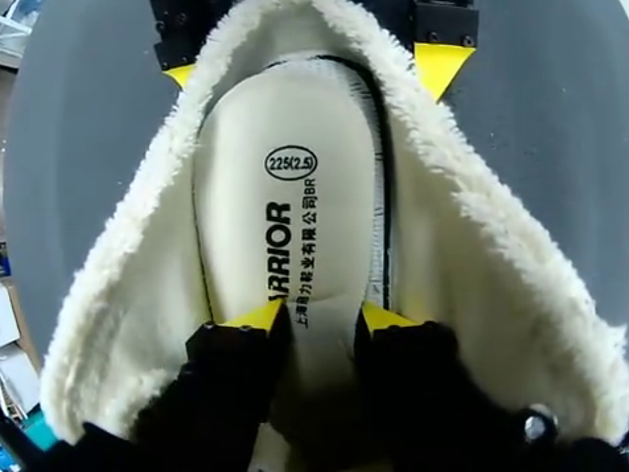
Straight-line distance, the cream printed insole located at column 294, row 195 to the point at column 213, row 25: 7.4 cm.
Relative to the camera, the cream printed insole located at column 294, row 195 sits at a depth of 9.1 cm.
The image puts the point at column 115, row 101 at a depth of 12.6 cm.
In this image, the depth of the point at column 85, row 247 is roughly 14.8 cm.
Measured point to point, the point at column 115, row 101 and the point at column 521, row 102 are 22.3 cm apart.
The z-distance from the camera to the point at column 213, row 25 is 7.9 cm.
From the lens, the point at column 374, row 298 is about 9.9 cm away.
